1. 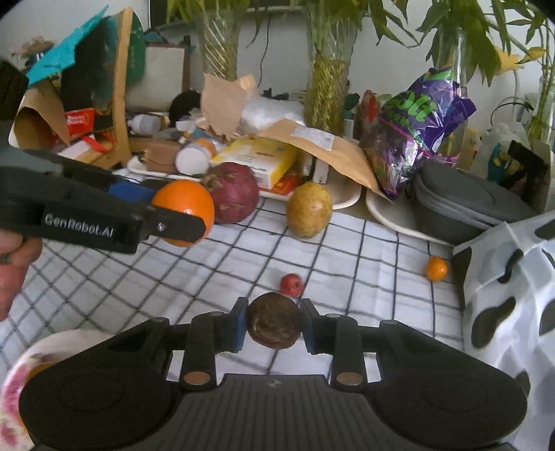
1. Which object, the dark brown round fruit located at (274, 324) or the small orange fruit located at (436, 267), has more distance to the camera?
the small orange fruit
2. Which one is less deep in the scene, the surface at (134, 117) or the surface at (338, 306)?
the surface at (338, 306)
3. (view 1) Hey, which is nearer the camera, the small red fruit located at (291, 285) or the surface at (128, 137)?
the small red fruit located at (291, 285)
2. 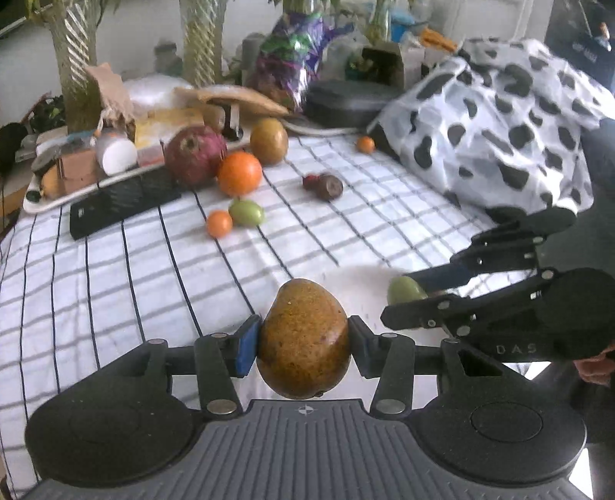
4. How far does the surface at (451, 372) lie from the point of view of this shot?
approximately 6.8 centimetres
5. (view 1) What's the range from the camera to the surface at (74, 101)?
approximately 64.1 centimetres
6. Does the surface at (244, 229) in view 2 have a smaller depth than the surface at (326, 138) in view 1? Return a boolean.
true
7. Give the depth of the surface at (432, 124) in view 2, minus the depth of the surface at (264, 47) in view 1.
-40.0 centimetres
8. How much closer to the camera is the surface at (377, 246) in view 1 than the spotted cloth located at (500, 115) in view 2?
12.4 centimetres
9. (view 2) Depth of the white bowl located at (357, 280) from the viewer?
approximately 22.8 centimetres
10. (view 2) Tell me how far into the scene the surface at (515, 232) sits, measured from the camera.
approximately 15.3 centimetres
